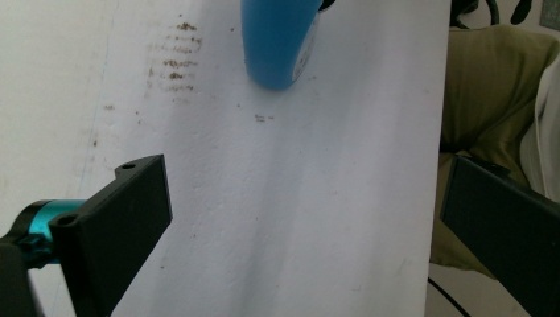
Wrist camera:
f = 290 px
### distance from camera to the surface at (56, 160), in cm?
The camera is 23.0 cm from the surface at (56, 160).

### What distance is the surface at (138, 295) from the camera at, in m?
Depth: 0.225 m.

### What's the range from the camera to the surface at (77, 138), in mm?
Estimated at 233 mm.

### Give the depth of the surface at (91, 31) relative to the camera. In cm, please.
It's about 24.3 cm away.

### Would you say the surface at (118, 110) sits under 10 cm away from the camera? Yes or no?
No.

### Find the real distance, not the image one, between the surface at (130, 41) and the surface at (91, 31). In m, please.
Roughly 0.033 m.

